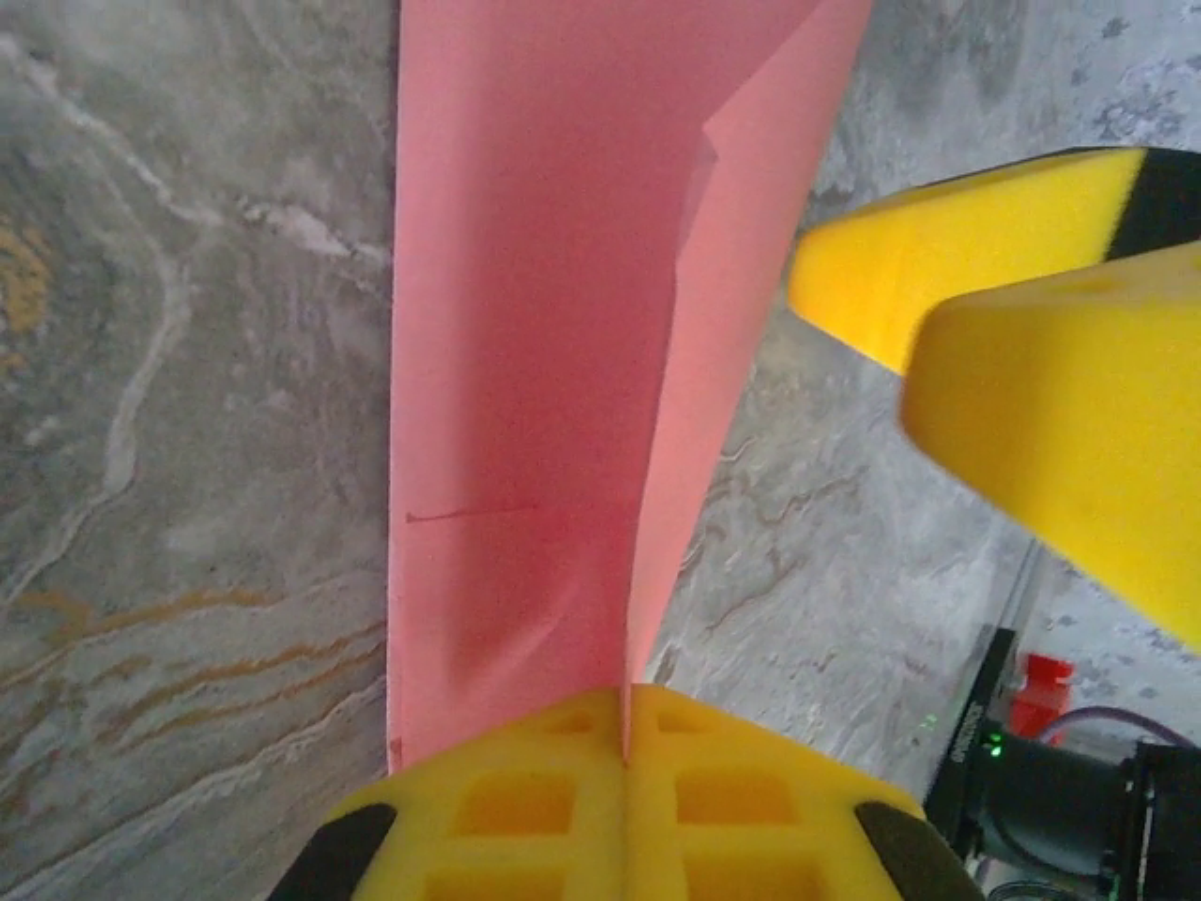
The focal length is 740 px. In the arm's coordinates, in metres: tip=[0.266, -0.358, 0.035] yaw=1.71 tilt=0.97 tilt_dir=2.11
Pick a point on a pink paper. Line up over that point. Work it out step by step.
Pink paper: at (610, 158)
Spot straight below the gripper: (516, 690)
Gap right in the image ≈ 0.014 m
Gap up in the image ≈ 0.074 m
Image right, in the arm's axes = (cos(yaw), sin(yaw)) = (cos(1.71), sin(1.71)) = (-0.139, 0.990)
Image up, in the arm's axes = (-sin(yaw), cos(yaw)) = (-0.990, -0.139)
Move = gap right × image right + gap up × image up = 0.014 × (-0.139, 0.990) + 0.074 × (-0.990, -0.139) = (-0.075, 0.004) m
Target = tip + move = (0.266, -0.358) + (-0.075, 0.004) = (0.191, -0.354) m
Distance to move = √((-0.075)² + 0.004²) = 0.075 m
Lined up before the move (within 0.02 m)? 0.075 ≥ 0.02, so no
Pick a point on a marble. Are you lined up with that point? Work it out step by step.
Marble: at (197, 149)
Spot straight below the gripper: (516, 690)
Gap right in the image ≈ -0.038 m
Gap up in the image ≈ 0.065 m
Image right, in the arm's axes = (cos(yaw), sin(yaw)) = (cos(1.71), sin(1.71)) = (-0.139, 0.990)
Image up, in the arm's axes = (-sin(yaw), cos(yaw)) = (-0.990, -0.139)
Move = gap right × image right + gap up × image up = -0.038 × (-0.139, 0.990) + 0.065 × (-0.990, -0.139) = (-0.059, -0.047) m
Target = tip + move = (0.266, -0.358) + (-0.059, -0.047) = (0.207, -0.405) m
Distance to move = √((-0.059)² + (-0.047)²) = 0.075 m
Lined up (within 0.02 m)? 0.075 ≥ 0.02, so no
